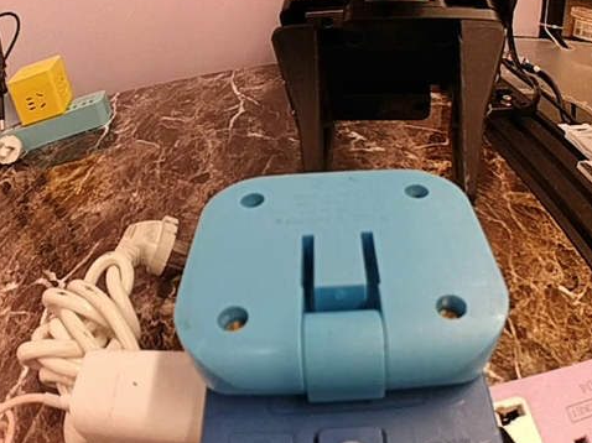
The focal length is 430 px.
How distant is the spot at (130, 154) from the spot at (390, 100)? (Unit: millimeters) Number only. 280
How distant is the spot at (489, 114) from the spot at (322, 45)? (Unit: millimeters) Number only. 251
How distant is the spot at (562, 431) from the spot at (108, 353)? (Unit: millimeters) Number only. 149
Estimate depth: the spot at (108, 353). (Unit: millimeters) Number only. 108
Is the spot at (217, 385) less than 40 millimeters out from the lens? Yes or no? no
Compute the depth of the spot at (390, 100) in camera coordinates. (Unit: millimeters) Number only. 204
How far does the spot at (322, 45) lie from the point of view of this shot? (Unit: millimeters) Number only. 178
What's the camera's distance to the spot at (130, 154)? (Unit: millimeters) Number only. 392
